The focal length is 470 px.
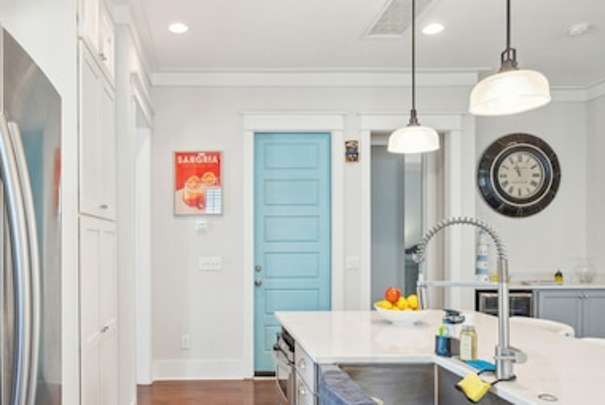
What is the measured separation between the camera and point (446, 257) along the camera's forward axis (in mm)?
4703

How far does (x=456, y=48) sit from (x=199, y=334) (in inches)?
128

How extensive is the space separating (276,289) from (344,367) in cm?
262

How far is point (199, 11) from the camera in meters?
3.22

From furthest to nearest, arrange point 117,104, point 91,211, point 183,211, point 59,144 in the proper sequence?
1. point 183,211
2. point 117,104
3. point 91,211
4. point 59,144

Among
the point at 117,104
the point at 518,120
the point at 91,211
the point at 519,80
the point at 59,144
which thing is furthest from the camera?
the point at 518,120

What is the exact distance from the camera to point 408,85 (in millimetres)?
4654

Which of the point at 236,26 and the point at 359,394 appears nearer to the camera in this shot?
the point at 359,394

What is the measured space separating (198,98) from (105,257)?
7.02ft

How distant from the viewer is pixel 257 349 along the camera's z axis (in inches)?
167

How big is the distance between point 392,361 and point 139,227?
2.90 metres

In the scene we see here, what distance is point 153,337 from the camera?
4050mm

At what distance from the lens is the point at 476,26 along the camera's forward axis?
3746mm

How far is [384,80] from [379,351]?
327 centimetres

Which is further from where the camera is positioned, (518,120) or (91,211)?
(518,120)

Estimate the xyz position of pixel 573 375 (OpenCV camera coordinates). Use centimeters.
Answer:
(80, 53, 152)

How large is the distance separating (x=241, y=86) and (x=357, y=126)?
1.15 m

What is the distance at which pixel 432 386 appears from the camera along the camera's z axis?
70.7 inches

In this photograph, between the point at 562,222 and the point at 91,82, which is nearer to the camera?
the point at 91,82

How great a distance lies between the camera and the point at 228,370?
13.6ft

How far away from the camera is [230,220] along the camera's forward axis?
4.28 metres

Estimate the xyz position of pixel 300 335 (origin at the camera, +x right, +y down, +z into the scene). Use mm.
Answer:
(-19, 598, 2073)

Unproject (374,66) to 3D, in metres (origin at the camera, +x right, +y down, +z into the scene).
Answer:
(0.61, -1.21, 4.43)
